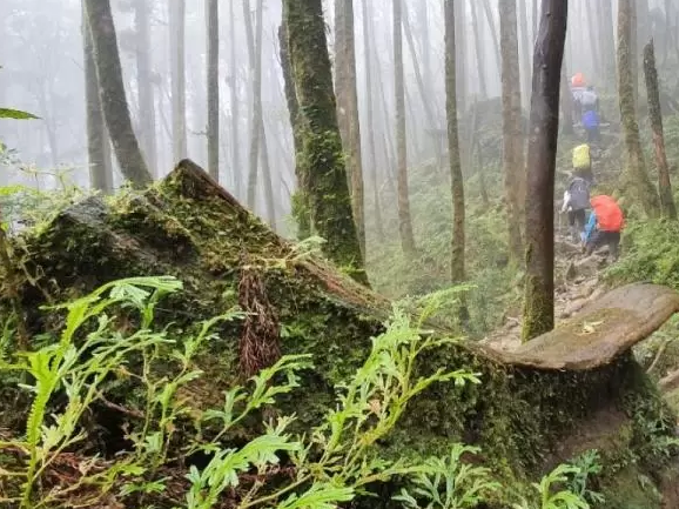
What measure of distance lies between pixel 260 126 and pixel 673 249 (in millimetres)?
13974

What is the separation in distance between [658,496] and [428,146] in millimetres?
31202

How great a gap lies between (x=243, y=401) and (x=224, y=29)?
172 feet

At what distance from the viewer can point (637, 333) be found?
2903 mm

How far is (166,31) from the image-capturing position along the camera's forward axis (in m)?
52.3

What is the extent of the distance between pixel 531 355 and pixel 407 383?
4.31 ft

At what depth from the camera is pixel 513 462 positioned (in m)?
2.15

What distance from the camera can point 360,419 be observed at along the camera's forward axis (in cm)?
147

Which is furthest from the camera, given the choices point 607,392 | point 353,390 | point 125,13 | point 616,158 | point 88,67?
point 125,13

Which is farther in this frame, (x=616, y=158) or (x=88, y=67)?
(x=616, y=158)

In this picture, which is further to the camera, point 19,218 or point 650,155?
point 650,155

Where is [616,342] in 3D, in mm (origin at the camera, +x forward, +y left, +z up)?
(2805, -1423, -454)

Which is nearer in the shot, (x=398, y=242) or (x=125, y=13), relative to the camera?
(x=398, y=242)

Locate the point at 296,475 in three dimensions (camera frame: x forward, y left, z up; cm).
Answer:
(157, 10, -58)

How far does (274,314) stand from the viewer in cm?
202

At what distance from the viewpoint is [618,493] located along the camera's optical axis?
2.51 m

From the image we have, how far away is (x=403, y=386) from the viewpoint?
1.50 m

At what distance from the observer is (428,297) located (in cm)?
195

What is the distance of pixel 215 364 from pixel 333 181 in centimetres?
364

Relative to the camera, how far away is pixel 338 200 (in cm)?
534

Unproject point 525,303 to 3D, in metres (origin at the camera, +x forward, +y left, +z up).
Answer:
(4.28, -1.42, -0.38)

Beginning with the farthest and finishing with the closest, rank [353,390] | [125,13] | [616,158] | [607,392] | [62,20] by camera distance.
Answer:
[62,20], [125,13], [616,158], [607,392], [353,390]

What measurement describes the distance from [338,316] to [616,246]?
8921 mm
